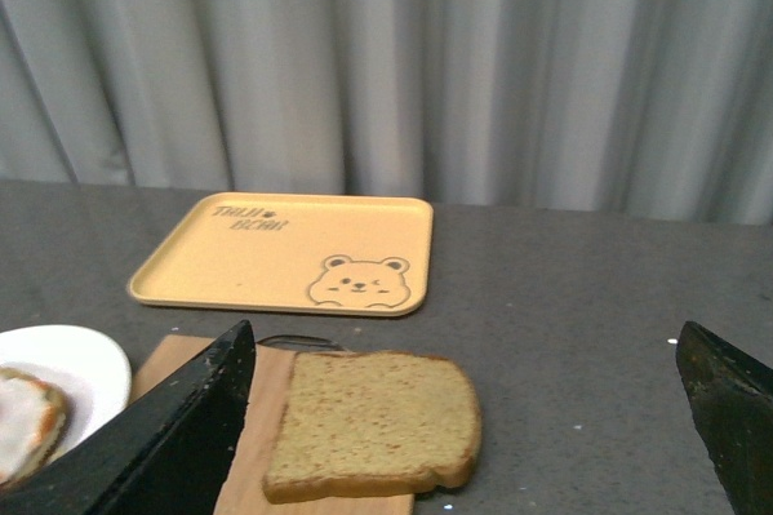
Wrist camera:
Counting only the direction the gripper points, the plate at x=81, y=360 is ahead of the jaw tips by 23.2 cm.
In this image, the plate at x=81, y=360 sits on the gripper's left.
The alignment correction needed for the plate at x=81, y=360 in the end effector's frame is 28.6 cm left and 24.6 cm down.
